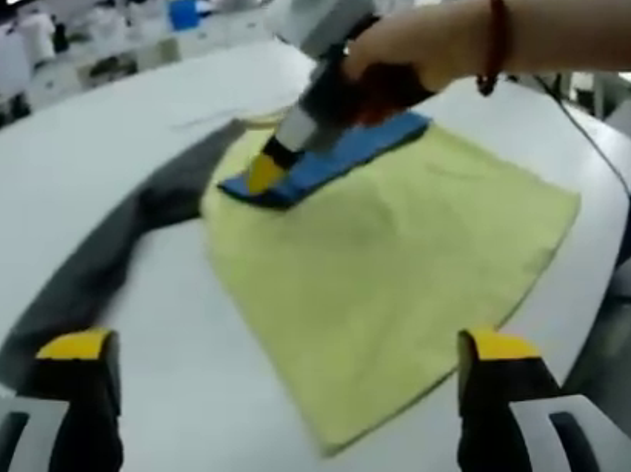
distance camera to the point at (393, 358) ... 7.7 in
straight-line distance the point at (487, 320) to the point at (393, 358) ... 3.0 in
est. distance the point at (454, 374) to the point at (442, 362) ... 0.5 in
distance camera to the point at (442, 362) ... 7.5 in
